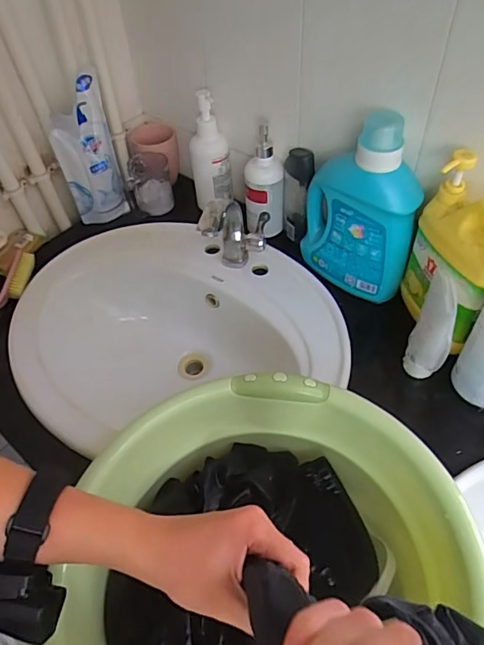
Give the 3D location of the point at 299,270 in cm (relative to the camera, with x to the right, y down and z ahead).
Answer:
(9.6, -8.7, 78.5)

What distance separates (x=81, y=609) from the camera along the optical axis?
1.362 ft

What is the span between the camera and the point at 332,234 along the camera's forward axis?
726mm

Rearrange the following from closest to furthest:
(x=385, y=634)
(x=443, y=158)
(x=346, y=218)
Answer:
(x=385, y=634), (x=443, y=158), (x=346, y=218)

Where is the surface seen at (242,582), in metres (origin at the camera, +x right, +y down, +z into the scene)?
(0.001, 0.172, 0.311)

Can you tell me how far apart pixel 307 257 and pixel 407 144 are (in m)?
0.241

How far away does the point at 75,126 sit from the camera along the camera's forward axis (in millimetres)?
789

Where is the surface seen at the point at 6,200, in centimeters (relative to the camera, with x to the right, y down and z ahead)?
(-41.1, -21.2, 81.9)

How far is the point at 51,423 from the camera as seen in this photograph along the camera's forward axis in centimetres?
65.0

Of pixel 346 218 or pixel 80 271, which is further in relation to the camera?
pixel 80 271

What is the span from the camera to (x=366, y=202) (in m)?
0.640

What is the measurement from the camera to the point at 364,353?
870 millimetres

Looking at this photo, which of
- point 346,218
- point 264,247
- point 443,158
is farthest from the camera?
point 264,247

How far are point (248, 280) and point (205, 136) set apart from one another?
270 mm

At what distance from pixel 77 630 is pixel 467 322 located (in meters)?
0.544

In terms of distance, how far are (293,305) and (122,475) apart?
43.0cm

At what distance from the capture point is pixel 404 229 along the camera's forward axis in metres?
0.658

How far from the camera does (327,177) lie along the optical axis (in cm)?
69.7

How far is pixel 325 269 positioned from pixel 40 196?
1.767ft

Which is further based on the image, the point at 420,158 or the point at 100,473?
the point at 420,158

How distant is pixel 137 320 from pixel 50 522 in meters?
0.548

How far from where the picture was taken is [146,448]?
1.552 feet

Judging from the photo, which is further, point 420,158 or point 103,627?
point 420,158
